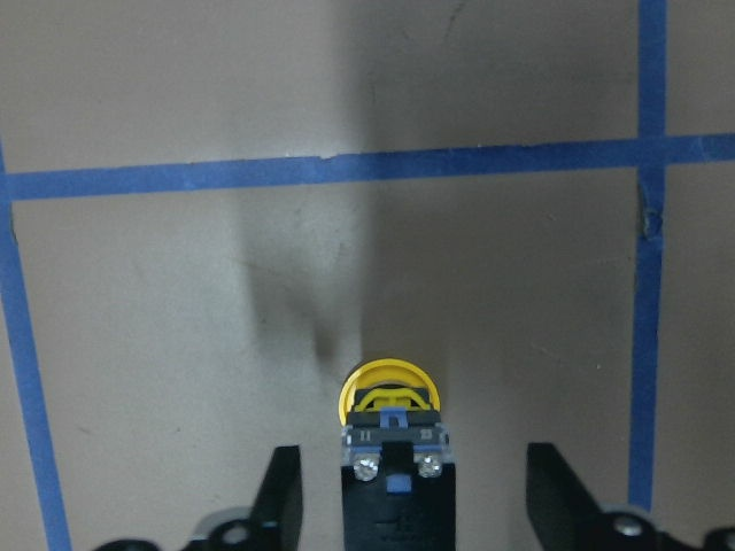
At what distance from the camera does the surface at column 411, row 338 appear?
From where the picture was taken, the surface at column 411, row 338 is about 21 centimetres away.

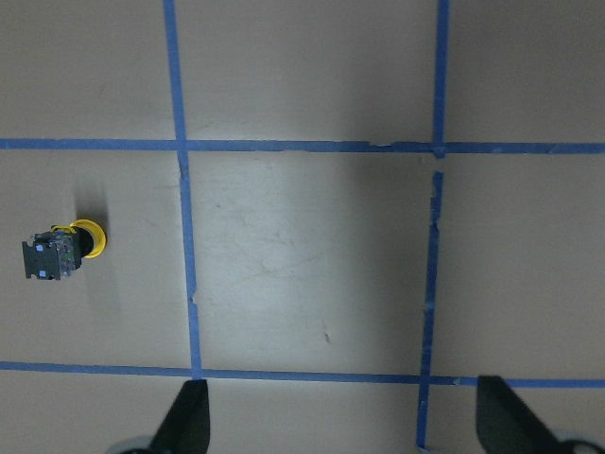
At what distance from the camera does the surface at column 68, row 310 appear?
From where the picture was taken, the surface at column 68, row 310 is about 46 centimetres away.

